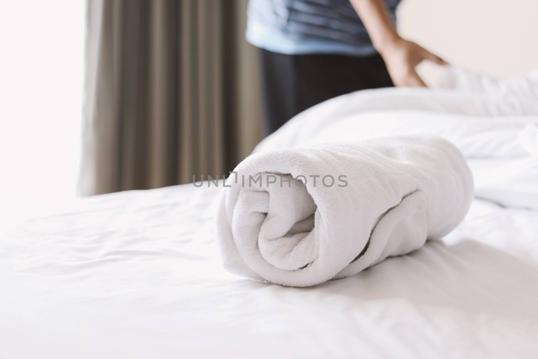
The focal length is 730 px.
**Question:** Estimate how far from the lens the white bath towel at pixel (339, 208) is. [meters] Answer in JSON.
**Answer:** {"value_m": 0.759}

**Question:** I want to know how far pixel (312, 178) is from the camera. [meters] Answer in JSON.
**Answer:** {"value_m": 0.767}

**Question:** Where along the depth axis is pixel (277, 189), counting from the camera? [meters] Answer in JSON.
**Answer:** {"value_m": 0.778}

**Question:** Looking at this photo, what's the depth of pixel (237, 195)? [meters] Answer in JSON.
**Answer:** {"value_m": 0.796}

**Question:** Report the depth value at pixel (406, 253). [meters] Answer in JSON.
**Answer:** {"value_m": 0.884}

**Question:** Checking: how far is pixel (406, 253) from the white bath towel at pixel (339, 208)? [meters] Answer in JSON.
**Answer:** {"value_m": 0.167}

